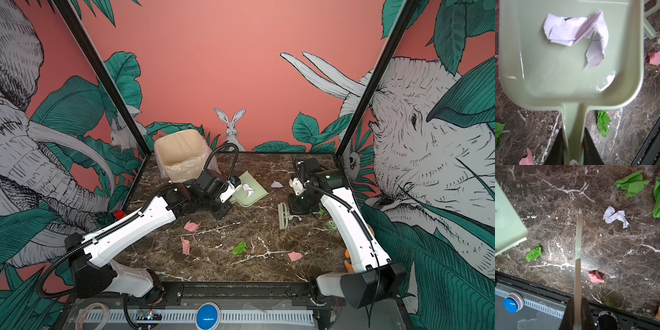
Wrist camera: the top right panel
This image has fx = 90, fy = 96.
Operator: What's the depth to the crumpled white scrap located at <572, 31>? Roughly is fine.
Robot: 9 cm
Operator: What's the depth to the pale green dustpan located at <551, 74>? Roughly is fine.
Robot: 10 cm
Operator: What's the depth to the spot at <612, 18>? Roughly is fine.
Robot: 10 cm
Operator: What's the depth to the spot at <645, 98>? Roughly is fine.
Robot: 28 cm
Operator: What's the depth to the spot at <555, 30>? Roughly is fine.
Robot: 9 cm
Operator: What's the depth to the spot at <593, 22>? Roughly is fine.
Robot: 9 cm
